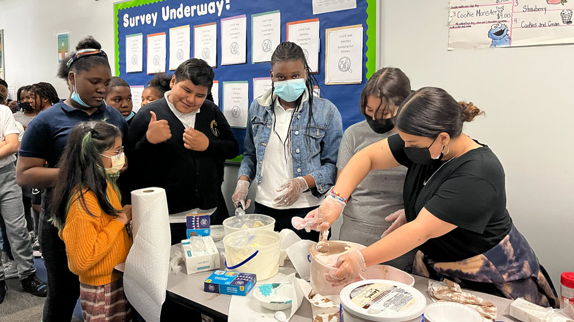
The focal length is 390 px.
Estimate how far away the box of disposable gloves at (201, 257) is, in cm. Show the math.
Opposite edges: (183, 259), (219, 252)
Real size ~ 14.4 cm
Size in pixels = sqrt((219 - 183)**2 + (259 - 252)**2) = 37 px
Distance from the camera = focal length * real size / size in pixels = 390 * 14.4 / 37 = 151.8 cm
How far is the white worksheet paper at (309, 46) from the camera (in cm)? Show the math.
Opposite edges: (315, 18), (315, 73)
Real size ~ 33.9 cm
Size in pixels = 73 - 18 = 55 px
Distance from the camera = focal length * real size / size in pixels = 390 * 33.9 / 55 = 240.4 cm
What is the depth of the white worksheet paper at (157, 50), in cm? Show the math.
Opposite edges: (156, 33), (156, 73)
Real size ~ 33.3 cm
Size in pixels = 73 - 33 = 40 px
Distance from the camera = focal length * real size / size in pixels = 390 * 33.3 / 40 = 324.7 cm
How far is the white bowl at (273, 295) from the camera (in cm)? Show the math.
Opposite edges: (253, 295), (292, 295)
Real size ~ 12.8 cm
Size in pixels = 292 - 253 = 39 px
Distance from the camera = focal length * real size / size in pixels = 390 * 12.8 / 39 = 128.0 cm
